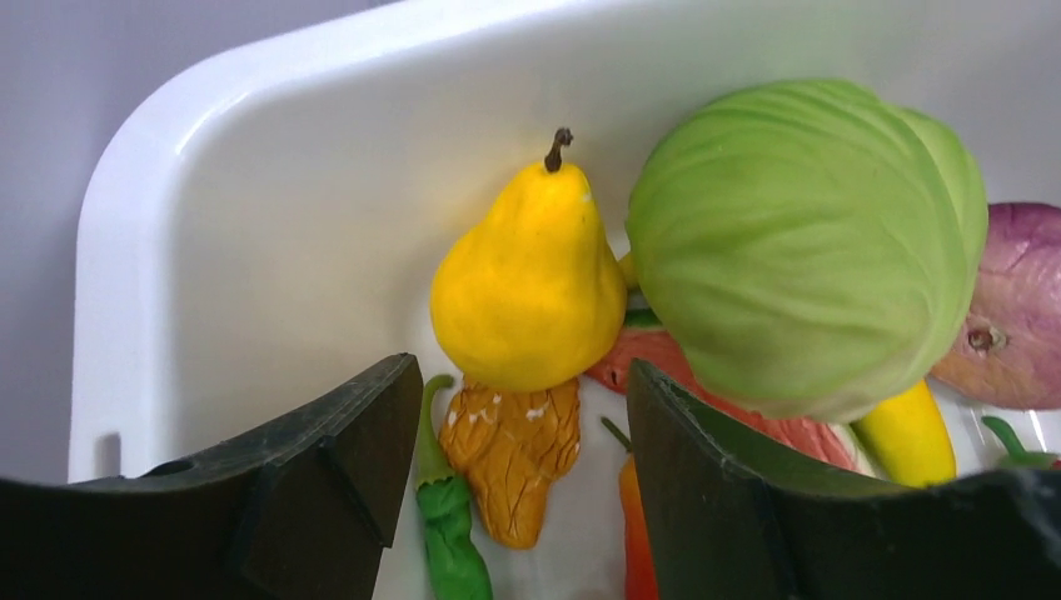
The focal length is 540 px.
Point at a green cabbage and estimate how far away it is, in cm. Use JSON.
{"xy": [801, 239], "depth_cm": 12.3}
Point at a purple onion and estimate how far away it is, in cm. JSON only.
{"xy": [1014, 314], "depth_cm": 17.4}
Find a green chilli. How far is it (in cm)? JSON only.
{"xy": [448, 531], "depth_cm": 20.7}
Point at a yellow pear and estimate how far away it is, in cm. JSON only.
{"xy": [528, 288], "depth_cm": 17.9}
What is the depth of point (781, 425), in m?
0.197
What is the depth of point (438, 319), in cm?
19.9
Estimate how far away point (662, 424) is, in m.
0.101
